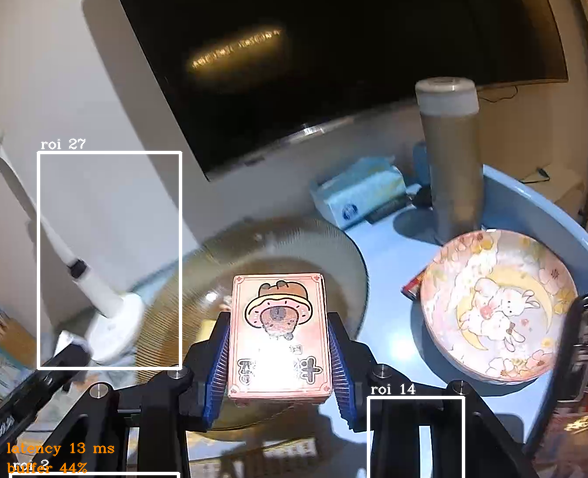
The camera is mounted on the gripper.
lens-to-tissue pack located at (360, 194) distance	39cm
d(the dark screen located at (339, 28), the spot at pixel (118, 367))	57cm
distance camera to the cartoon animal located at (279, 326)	10cm
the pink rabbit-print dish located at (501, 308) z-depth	21cm
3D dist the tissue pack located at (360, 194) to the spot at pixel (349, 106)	13cm
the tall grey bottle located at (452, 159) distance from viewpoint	24cm
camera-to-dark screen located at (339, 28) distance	25cm
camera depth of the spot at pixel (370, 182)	39cm
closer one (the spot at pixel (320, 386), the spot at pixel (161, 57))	The spot at pixel (320, 386)
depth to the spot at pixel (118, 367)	32cm
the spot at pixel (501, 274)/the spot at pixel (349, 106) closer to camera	The spot at pixel (501, 274)
